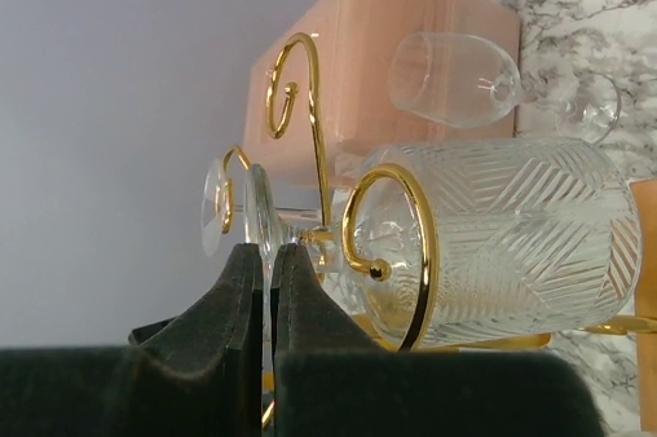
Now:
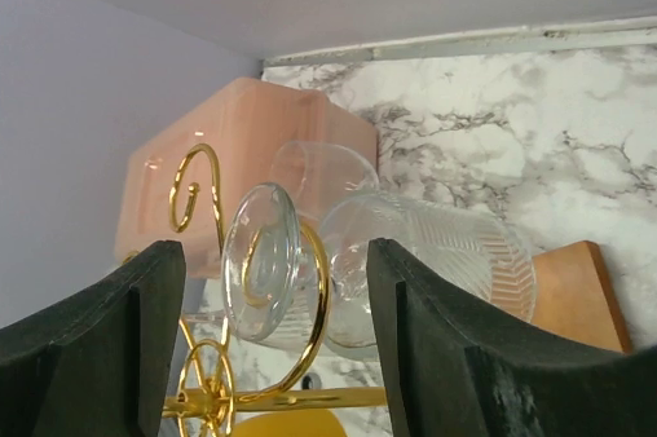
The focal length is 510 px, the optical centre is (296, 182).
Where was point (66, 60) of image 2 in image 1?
out of view
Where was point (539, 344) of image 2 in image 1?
on the gripper
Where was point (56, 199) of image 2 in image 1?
[187, 114]
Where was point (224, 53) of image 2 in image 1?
out of view
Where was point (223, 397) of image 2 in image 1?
moved
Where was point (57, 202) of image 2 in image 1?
[188, 116]
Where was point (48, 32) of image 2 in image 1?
out of view
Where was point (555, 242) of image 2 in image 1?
out of view
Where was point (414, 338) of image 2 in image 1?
on the gripper
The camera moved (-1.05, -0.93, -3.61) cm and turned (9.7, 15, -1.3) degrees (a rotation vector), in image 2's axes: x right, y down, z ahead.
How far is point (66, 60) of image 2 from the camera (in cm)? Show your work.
Match in image 1: out of view, so can't triangulate
Depth by eye ≈ 87.9 cm
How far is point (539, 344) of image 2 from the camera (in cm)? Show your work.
Match in image 1: it moves with the camera, so can't triangulate
Depth by eye ≈ 7.0 cm
